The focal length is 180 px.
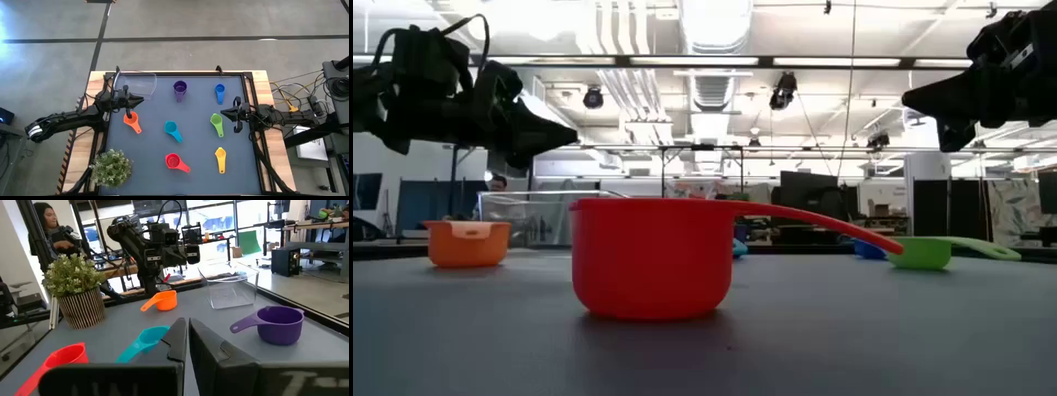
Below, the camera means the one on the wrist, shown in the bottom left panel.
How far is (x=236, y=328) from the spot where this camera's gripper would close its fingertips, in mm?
272

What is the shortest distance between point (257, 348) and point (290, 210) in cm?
381.3

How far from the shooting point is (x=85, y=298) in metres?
0.566

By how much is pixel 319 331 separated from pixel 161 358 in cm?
45.2

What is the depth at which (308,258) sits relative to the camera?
116.56 inches

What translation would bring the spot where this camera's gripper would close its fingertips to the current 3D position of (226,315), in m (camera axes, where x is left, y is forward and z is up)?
(-0.139, 0.401, -0.028)

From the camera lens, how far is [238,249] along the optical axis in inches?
172.54

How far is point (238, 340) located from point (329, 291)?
2601 mm

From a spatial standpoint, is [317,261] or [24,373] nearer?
[24,373]

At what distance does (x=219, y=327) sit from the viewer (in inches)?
18.10

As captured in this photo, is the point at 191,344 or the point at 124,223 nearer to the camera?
the point at 191,344

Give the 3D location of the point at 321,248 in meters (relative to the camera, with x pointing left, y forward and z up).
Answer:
(-2.196, 2.628, 0.762)

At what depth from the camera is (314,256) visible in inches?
114.61

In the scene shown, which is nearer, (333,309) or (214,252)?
(333,309)

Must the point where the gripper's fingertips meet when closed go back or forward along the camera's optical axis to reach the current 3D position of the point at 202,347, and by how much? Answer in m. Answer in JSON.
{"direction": "back", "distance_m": 0.033}

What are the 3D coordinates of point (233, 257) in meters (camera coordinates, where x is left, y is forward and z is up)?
(-1.484, 4.451, 1.049)

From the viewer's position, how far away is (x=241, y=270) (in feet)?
2.056

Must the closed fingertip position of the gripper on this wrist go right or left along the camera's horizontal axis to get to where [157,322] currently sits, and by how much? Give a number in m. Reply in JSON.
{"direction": "left", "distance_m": 0.064}

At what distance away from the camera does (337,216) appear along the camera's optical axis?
2.475 m

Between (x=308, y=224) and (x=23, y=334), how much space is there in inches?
188.51

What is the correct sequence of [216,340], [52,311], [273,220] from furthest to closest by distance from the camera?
1. [273,220]
2. [52,311]
3. [216,340]

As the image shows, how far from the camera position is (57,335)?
57.7 centimetres

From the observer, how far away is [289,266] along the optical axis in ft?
9.938

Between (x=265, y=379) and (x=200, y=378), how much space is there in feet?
0.157

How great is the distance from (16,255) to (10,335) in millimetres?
1263

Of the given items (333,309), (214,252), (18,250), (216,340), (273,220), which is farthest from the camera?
(214,252)

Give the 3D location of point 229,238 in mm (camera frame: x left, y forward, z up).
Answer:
(-1327, 4248, 1458)
